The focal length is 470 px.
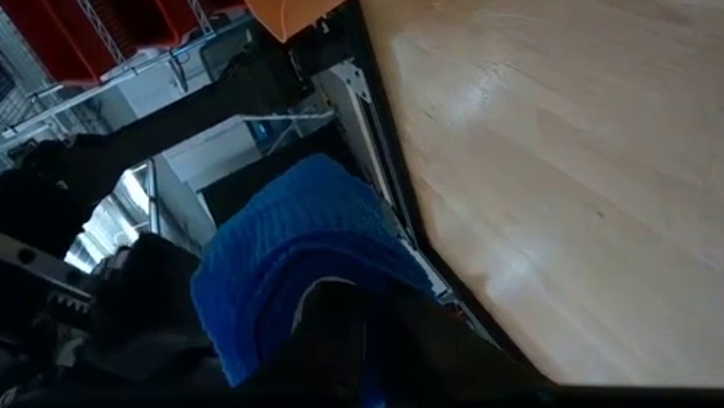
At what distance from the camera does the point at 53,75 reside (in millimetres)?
1755

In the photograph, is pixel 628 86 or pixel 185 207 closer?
pixel 628 86

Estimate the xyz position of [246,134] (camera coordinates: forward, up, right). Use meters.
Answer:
(4.903, 0.727, -1.217)

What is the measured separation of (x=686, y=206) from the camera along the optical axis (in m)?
0.245

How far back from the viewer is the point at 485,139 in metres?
0.413

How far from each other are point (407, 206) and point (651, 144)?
48.4cm

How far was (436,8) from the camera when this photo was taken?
379 mm

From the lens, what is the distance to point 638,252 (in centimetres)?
29.7

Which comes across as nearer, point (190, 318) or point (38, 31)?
point (190, 318)

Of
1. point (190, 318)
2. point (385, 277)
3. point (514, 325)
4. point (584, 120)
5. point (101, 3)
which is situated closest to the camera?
point (385, 277)

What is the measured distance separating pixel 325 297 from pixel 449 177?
469 mm

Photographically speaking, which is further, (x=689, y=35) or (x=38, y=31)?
(x=38, y=31)

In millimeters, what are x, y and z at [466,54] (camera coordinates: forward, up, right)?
(372, 116, 80)

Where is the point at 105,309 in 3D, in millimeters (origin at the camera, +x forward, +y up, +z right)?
(186, -44, -106)

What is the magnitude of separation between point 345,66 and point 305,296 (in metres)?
0.560

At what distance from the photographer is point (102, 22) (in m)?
1.560

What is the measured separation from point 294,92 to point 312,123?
4561mm

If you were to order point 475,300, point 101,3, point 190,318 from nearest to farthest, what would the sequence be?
point 190,318 → point 475,300 → point 101,3

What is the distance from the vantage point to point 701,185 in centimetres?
23.1

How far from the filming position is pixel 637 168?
0.264 meters

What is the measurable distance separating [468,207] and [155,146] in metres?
0.360

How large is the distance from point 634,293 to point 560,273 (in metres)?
0.083

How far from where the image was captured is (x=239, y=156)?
4.990 meters
